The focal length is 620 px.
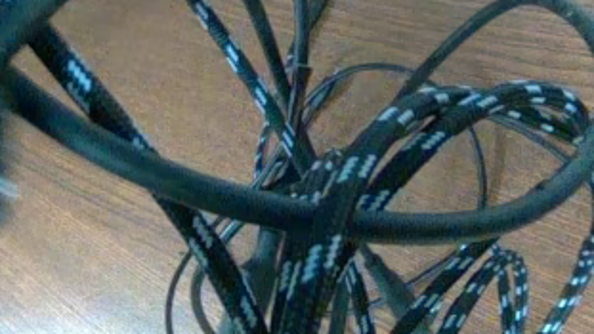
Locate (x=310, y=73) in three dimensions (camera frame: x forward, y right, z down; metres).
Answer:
(0.395, 0.008, -0.059)

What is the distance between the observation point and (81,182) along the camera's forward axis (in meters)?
0.467

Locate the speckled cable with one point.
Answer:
(312,268)

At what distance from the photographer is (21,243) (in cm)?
47.6

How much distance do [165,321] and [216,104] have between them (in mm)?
148

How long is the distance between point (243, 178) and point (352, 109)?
82mm

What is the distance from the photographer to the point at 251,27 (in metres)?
0.433

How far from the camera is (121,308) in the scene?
408 mm

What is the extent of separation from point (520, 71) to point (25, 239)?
375 millimetres

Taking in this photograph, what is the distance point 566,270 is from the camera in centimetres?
28.8

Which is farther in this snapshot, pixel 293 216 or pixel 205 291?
pixel 205 291

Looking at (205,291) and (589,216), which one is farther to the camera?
(205,291)

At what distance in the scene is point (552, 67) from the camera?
322 mm

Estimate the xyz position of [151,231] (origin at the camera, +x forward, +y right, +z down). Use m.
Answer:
(0.417, -0.098, 0.044)

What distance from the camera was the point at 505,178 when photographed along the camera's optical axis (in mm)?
316

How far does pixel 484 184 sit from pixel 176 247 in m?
0.198

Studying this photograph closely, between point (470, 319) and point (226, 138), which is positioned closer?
point (470, 319)

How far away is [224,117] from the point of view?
41.9 centimetres
